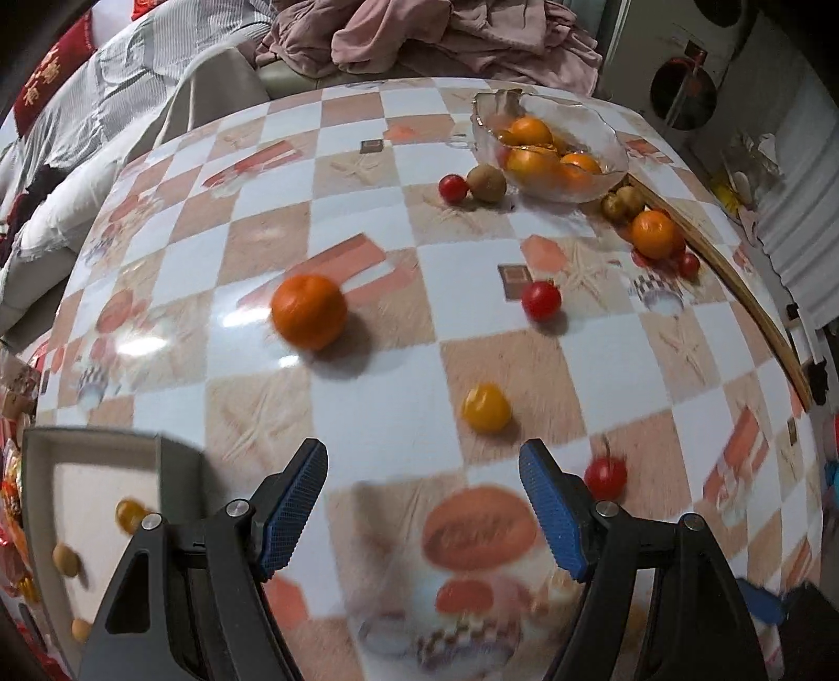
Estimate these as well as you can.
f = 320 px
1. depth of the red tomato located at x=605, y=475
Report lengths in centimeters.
12.3 centimeters
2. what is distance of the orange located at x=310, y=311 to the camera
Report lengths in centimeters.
13.8 centimeters
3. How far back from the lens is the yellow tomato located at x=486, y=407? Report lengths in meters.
0.134 meters
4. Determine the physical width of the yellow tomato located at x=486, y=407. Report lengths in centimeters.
2.1 centimeters
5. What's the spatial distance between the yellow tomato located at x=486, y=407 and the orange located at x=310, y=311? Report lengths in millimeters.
88 millimeters
